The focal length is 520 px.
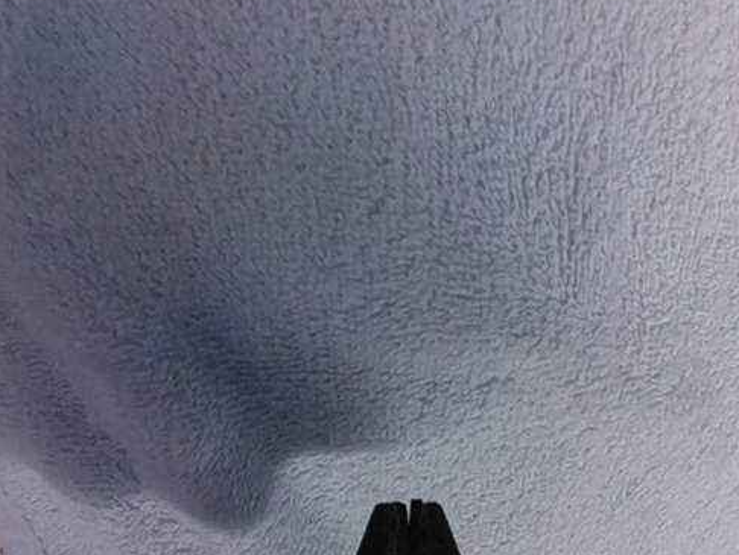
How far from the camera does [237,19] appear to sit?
0.270 ft

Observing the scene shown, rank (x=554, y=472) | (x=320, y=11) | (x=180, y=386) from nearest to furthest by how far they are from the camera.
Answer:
(x=320, y=11), (x=180, y=386), (x=554, y=472)

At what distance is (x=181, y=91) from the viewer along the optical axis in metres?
0.086

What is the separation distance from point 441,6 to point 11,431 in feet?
0.451

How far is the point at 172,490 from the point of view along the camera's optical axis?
0.383 ft

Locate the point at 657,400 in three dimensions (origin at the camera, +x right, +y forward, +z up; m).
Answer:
(0.080, 0.126, -0.035)

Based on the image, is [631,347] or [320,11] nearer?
[320,11]

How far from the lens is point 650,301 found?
0.114 meters

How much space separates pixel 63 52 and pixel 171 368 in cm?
6.8

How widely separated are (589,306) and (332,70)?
0.076m

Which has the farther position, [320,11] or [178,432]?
[178,432]

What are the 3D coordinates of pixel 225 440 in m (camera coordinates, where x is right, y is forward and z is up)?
(-0.033, 0.113, -0.037)

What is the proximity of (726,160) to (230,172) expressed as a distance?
0.113 meters

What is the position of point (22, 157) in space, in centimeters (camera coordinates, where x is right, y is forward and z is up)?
(-6.9, 8.5, 2.3)

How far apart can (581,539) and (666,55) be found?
145mm

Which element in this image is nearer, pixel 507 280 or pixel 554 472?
pixel 507 280

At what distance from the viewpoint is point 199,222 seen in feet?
0.311

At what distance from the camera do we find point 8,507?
0.115 m

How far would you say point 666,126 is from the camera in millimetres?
98

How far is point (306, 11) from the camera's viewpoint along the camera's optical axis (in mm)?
83

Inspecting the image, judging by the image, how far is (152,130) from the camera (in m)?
0.087

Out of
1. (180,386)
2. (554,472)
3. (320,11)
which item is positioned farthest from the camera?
(554,472)

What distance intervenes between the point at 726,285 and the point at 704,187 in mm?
30
